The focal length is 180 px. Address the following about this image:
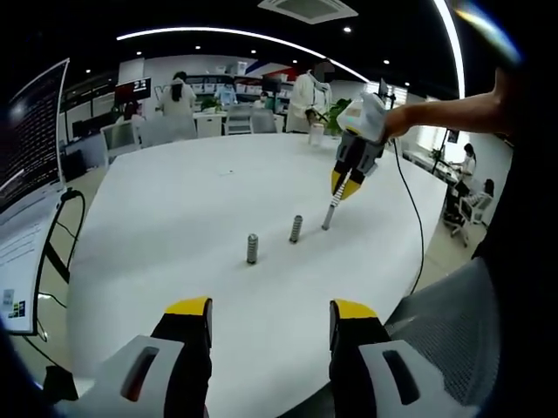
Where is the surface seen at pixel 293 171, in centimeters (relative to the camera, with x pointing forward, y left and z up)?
(66.1, -7.1, 16.9)

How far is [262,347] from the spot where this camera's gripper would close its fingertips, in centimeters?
12.4

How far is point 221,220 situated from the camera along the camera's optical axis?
37.9cm

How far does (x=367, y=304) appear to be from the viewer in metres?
0.244

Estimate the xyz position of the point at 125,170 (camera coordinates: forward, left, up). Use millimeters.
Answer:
(565, 613, 195)

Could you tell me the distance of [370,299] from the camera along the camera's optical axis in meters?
0.253

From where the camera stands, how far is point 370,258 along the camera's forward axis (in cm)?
33.1

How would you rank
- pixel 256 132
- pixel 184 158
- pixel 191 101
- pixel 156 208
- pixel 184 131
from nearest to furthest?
pixel 156 208, pixel 184 158, pixel 184 131, pixel 191 101, pixel 256 132

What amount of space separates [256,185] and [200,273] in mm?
329

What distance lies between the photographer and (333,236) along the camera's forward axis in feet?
1.238

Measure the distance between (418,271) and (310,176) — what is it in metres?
0.467

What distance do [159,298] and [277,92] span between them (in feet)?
14.627

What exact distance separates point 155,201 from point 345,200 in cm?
53.3

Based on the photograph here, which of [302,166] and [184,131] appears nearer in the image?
[302,166]

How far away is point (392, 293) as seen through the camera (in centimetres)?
25.9

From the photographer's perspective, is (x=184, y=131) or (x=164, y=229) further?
(x=184, y=131)

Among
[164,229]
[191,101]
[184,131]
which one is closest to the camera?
[164,229]

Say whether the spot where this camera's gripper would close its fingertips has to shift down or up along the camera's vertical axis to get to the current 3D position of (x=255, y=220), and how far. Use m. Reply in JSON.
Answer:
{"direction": "up", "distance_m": 0.051}

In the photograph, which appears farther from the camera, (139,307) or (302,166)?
(302,166)

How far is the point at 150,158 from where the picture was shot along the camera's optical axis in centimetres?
67.5

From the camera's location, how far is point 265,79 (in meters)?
3.267

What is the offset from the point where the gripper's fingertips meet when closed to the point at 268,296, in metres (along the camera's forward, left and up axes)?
(0.133, 0.012, -0.056)

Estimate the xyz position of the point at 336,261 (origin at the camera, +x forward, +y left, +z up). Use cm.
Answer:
(31.8, -11.5, -8.2)

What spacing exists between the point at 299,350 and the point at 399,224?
0.454 meters

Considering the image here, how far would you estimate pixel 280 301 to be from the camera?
0.244m

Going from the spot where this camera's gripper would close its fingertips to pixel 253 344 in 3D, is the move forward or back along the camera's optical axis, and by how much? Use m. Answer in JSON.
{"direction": "forward", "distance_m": 0.072}

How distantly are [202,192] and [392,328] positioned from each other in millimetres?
523
